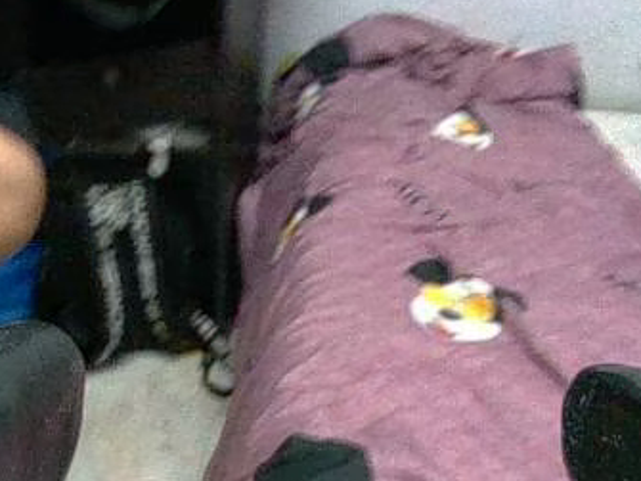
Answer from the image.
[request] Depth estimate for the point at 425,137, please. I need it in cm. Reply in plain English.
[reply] The depth of the point at 425,137 is 110.8 centimetres.
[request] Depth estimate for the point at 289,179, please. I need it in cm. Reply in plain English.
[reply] The depth of the point at 289,179 is 114.1 centimetres.
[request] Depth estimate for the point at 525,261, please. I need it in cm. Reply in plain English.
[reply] The depth of the point at 525,261 is 85.4 centimetres.
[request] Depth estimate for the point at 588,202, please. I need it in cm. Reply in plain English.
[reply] The depth of the point at 588,202 is 99.3 centimetres.
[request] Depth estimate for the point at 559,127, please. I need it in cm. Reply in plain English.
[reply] The depth of the point at 559,127 is 120.6 centimetres.
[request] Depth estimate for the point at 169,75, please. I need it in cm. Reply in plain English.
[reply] The depth of the point at 169,75 is 106.9 centimetres.
